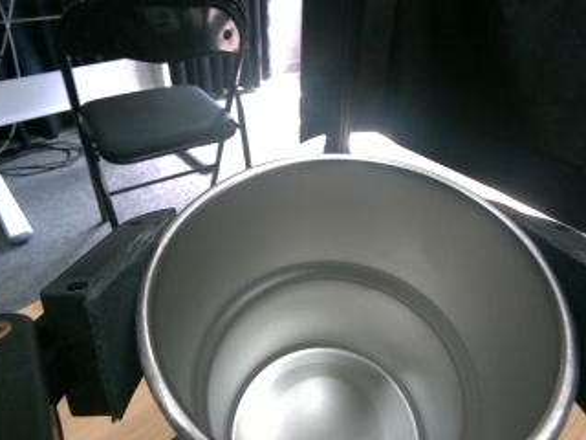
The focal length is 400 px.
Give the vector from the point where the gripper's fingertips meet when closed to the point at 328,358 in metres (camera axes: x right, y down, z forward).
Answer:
(-0.001, 0.036, 0.011)

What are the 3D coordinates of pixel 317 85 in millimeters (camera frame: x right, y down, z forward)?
(95, -512, 1510)

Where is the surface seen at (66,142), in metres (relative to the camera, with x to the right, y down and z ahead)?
(-1.067, -0.368, 1.893)

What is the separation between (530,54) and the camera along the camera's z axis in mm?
1130

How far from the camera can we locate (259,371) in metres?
0.12

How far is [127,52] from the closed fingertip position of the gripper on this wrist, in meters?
0.94

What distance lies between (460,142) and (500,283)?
1.46m

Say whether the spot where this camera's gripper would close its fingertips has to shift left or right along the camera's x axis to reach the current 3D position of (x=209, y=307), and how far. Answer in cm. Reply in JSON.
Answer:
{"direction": "left", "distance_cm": 3.2}

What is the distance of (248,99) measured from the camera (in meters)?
2.39

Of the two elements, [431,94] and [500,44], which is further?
[431,94]

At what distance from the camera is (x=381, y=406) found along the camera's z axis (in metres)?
0.11

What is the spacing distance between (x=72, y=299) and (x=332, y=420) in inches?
3.05

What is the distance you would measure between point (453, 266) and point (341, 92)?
1483 millimetres

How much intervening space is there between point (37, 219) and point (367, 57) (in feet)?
4.41

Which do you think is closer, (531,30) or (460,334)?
(460,334)

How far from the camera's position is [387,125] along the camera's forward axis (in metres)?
1.64

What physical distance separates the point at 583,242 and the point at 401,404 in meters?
0.06

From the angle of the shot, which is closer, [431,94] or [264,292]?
[264,292]

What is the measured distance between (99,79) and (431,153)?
1.34 meters

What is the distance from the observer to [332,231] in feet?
0.33

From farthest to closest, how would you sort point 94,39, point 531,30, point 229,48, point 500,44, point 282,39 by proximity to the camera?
point 282,39 → point 500,44 → point 531,30 → point 229,48 → point 94,39

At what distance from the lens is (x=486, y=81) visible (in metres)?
1.26

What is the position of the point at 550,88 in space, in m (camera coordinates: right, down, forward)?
(0.740, -0.377, 1.117)

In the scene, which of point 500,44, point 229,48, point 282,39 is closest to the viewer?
point 229,48

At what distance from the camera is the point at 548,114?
114.5cm

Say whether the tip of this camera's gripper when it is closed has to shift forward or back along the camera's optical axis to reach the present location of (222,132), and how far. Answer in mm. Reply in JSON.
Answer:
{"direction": "forward", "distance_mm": 987}

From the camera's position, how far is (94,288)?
2.58 inches
